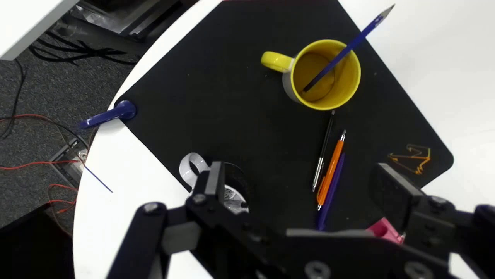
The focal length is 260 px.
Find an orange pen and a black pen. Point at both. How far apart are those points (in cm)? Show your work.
Orange pen: pixel (327, 179), depth: about 42.8 cm
Black pen: pixel (330, 122), depth: about 41.4 cm
Offset in the image plane: about 9.1 cm
Depth offset = 42.8 - 41.4 = 1.4 cm
Straight-line distance = sqrt(offset in the image plane^2 + depth offset^2) = sqrt(9.1^2 + 1.4^2) = 9.2 cm
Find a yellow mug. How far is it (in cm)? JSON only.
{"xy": [335, 87], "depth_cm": 37.9}
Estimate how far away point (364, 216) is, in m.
0.445
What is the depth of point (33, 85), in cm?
119.8
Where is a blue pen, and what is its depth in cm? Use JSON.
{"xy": [382, 16], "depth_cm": 25.3}
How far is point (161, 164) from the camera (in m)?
0.446
